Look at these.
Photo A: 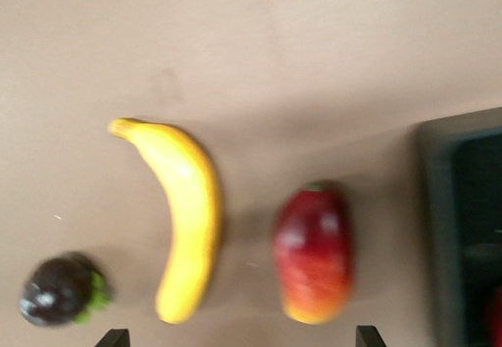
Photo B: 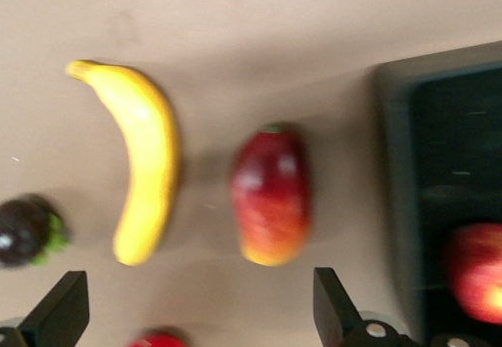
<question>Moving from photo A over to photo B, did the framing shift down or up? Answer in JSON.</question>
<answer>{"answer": "down"}</answer>
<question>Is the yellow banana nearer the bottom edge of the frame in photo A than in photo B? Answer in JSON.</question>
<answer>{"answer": "yes"}</answer>
